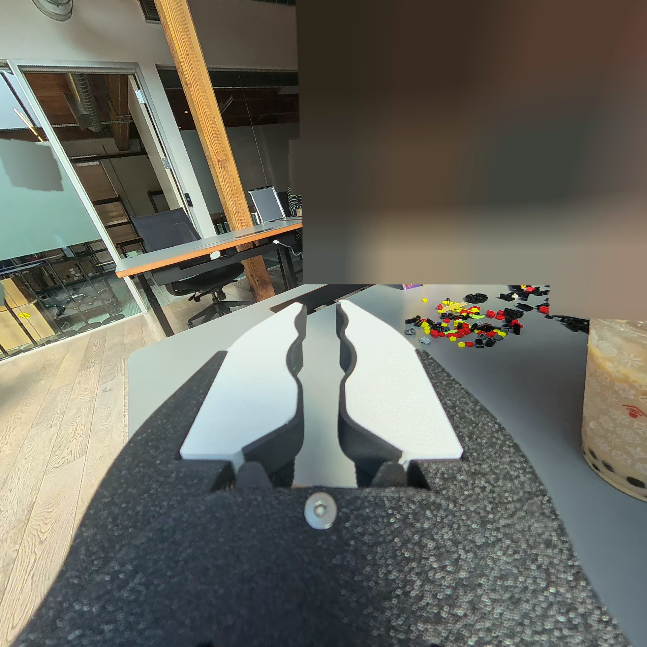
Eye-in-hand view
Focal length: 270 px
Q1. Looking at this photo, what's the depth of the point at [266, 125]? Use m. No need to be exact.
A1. The camera is 3.66 metres from the point at [266, 125].

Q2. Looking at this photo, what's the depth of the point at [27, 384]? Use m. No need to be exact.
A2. The camera is 2.19 metres from the point at [27, 384].

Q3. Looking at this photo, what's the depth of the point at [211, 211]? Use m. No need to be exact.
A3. The camera is 3.57 metres from the point at [211, 211].

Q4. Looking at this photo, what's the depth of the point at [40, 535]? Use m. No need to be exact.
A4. The camera is 1.01 metres from the point at [40, 535].

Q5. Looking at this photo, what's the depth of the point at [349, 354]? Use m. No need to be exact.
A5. The camera is 0.10 metres from the point at [349, 354].

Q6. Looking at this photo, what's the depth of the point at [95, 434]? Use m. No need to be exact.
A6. The camera is 1.48 metres from the point at [95, 434].

